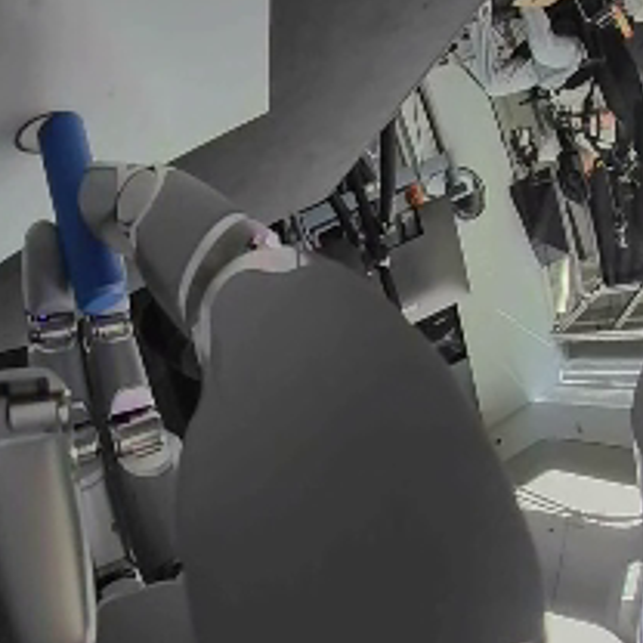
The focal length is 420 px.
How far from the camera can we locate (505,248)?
3.212 m

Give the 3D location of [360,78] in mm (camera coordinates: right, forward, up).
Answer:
(29, 257, 125)

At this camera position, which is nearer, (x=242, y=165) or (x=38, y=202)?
(x=38, y=202)

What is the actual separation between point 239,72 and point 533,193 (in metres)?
3.472

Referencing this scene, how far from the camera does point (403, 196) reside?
1713mm

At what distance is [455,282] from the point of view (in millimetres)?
1678

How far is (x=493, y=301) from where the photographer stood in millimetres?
3265

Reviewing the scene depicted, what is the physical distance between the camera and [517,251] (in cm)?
322.8

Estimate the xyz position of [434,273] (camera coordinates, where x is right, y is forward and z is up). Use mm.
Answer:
(462, 1688, 154)

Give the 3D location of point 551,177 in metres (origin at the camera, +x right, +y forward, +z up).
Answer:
(1.818, 2.996, 0.870)

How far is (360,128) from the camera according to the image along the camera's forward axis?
0.374m

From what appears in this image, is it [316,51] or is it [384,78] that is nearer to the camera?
[316,51]

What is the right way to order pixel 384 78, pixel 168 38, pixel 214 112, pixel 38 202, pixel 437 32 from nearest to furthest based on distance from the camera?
1. pixel 168 38
2. pixel 38 202
3. pixel 214 112
4. pixel 437 32
5. pixel 384 78

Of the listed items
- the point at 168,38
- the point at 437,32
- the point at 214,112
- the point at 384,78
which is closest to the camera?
the point at 168,38

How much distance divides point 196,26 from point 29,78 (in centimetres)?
5.6

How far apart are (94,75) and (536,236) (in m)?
3.581

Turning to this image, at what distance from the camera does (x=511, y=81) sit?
2465 millimetres

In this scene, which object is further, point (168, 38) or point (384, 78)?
point (384, 78)

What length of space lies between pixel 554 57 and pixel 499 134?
0.958 m

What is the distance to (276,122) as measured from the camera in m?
0.259

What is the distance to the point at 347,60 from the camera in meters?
0.221

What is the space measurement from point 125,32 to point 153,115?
0.056 metres

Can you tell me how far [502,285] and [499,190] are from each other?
23.41 inches
